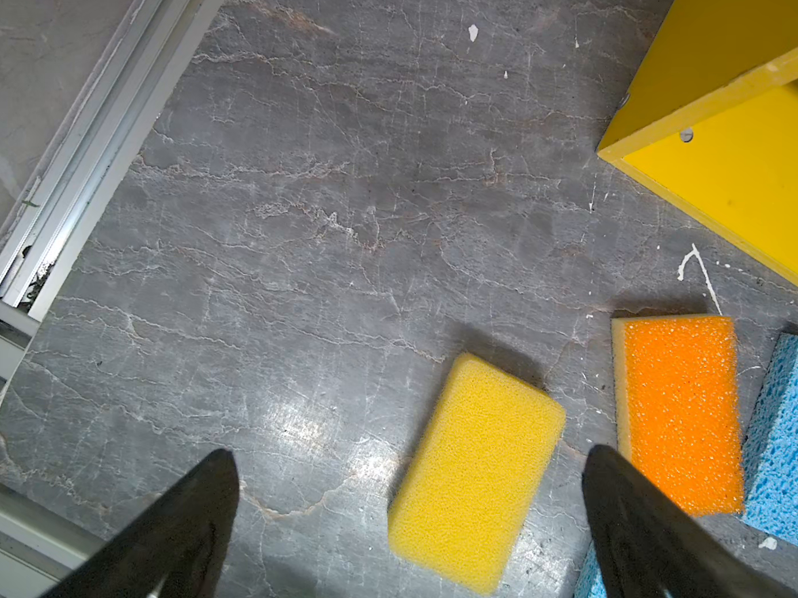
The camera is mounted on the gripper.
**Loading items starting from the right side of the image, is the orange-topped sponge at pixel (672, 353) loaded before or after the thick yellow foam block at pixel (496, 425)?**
Before

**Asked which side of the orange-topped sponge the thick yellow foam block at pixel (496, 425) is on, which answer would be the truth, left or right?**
Left

